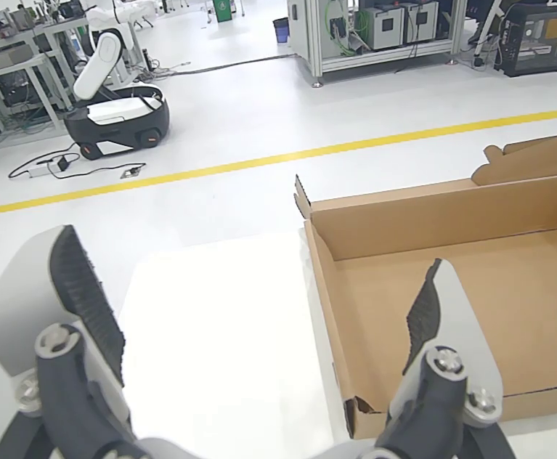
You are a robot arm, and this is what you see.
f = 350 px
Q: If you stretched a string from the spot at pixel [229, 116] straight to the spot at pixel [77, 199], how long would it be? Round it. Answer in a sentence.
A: It comes to 1.3 metres.
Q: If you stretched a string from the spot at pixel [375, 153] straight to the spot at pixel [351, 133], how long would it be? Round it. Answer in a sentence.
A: It comes to 0.3 metres.
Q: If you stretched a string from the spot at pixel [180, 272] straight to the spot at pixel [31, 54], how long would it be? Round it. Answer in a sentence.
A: It comes to 3.7 metres.
